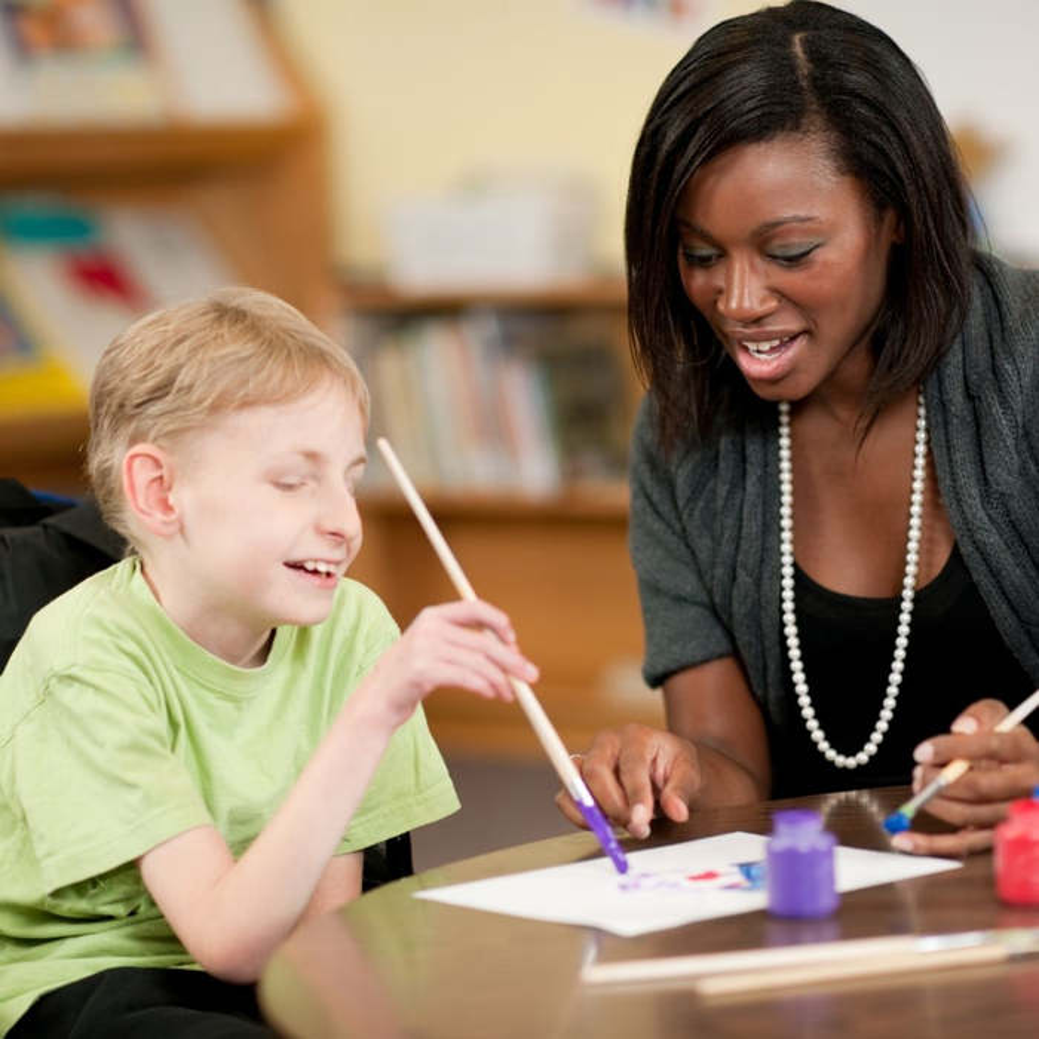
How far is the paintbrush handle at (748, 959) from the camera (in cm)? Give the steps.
Edges: (581, 978), (909, 946)
Physical span ~ 15.7 cm
Span in the image = sqrt((909 - 581)**2 + (978 - 946)**2) = 330 px
Focal length ~ 3770 px
Distance = focal length * physical span / span in the image = 3770 * 15.7 / 330 = 179.4 cm
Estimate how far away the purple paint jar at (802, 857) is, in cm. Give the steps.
Edges: (797, 809), (805, 919)
Physical span ~ 5.5 cm
Span in the image = sqrt((805 - 797)**2 + (919 - 809)**2) = 110 px
Distance = focal length * physical span / span in the image = 3770 * 5.5 / 110 = 188.5 cm
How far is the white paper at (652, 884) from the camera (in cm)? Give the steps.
Edges: (416, 895), (956, 864)
Physical span ~ 27.8 cm
Span in the image = sqrt((956 - 416)**2 + (895 - 864)**2) = 541 px
Distance = focal length * physical span / span in the image = 3770 * 27.8 / 541 = 193.7 cm
